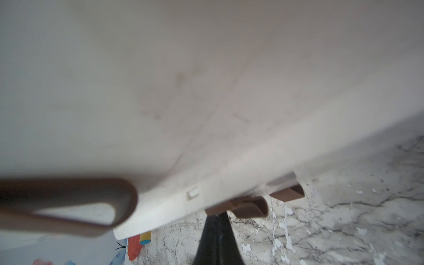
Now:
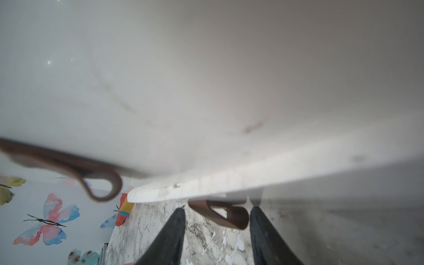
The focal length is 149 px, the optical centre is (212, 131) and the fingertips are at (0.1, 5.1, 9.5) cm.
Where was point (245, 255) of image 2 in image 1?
[295, 216]
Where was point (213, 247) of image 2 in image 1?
[265, 223]
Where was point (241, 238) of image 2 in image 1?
[288, 206]
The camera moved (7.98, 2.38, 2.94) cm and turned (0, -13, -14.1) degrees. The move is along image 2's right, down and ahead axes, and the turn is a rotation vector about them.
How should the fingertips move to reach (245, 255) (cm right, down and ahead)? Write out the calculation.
Match in image 1: (295, 216)
Lens distortion: small
Without the rotation = (295, 216) rotated by (0, 13, 14.1) degrees = (317, 254)
Disparity in x = 317 - 245 = 72 px
Pixels from centre = 317 - 212 = 105 px
Depth = (focal length * move right - pixels from centre * move ahead) / disparity = (149 * 7.98 - 105 * 2.94) / 72 = (1189.02 - 308.7) / 72 = 880.32 / 72 = 12.2 cm
Right of the camera ~ 2.6 cm
Down from the camera ~ 9.5 cm
From the fingertips = (right, down, depth) - fingertips = (2.6, 9.5, 12.2) - (0.1, 5.1, 9.5) = (2.5, 4.4, 2.7) cm
Between the fingers? no
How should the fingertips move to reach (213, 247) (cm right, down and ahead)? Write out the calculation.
Match in image 1: (265, 223)
Lens distortion: small
Without the rotation = (265, 223) rotated by (0, 13, 14.1) degrees = (279, 247)
Disparity in x = 279 - 213 = 66 px
Pixels from centre = 279 - 212 = 67 px
Depth = (focal length * move right - pixels from centre * move ahead) / disparity = (149 * 7.98 - 67 * 2.94) / 66 = (1189.02 - 196.98) / 66 = 992.04 / 66 = 15.0 cm
Right of the camera ~ 0.0 cm
Down from the camera ~ 10.9 cm
From the fingertips = (right, down, depth) - fingertips = (0.0, 10.9, 15.0) - (0.1, 5.1, 9.5) = (-0.1, 5.8, 5.5) cm
Between the fingers? no
